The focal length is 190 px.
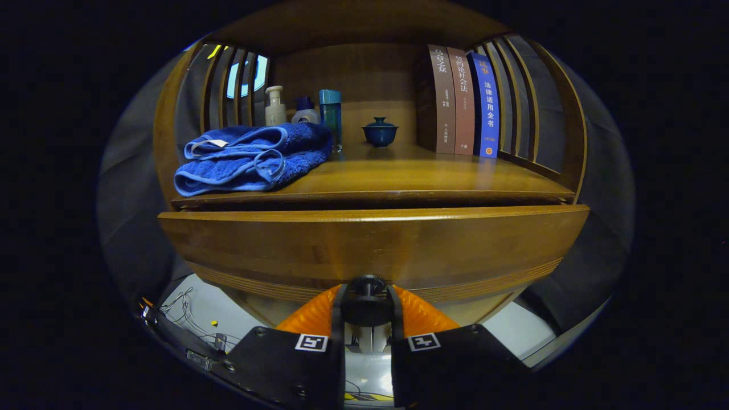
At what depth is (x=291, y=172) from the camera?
6.00 inches

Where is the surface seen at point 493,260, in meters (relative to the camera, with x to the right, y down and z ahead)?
(0.102, 0.045, 0.123)

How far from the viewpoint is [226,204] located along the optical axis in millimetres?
137

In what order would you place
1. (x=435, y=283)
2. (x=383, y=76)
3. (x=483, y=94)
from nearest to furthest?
(x=435, y=283) → (x=483, y=94) → (x=383, y=76)

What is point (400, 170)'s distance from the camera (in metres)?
0.179

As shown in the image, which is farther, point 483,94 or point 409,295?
point 483,94

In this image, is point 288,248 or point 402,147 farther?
point 402,147

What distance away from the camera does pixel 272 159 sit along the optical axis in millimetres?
139

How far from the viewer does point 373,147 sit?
350 millimetres

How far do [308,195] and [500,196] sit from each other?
0.152 m

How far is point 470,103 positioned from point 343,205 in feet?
1.005

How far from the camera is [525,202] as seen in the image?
124mm

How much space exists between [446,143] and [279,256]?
12.25 inches

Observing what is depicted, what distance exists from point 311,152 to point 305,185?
0.075 m

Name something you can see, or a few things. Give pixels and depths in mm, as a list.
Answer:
- small white bottle [306,112]: 302 mm
- countertop [422,173]: 167 mm
- teal bottle [330,114]: 284 mm
- dark blue lidded cup [379,132]: 315 mm
- folded blue towel [250,156]: 142 mm
- cream pump bottle [275,107]: 275 mm

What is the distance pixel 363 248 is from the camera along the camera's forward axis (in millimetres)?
117

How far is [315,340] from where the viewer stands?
6.1 centimetres

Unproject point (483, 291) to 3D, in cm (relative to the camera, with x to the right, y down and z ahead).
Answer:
(10.5, 8.3, 13.3)
